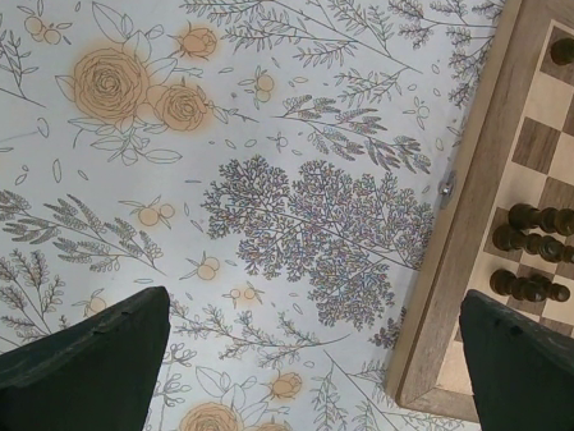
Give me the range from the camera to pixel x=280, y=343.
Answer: Roughly 322 mm.
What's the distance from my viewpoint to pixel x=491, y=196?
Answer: 316 mm from the camera.
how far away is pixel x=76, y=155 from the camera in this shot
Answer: I'd estimate 291 mm.
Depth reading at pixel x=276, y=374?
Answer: Somewhere near 323 mm.
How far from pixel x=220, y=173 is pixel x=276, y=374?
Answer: Roughly 134 mm in a straight line.
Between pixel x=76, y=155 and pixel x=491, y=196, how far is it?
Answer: Somewhere around 254 mm.
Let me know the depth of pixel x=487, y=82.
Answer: Somewhere near 321 mm.
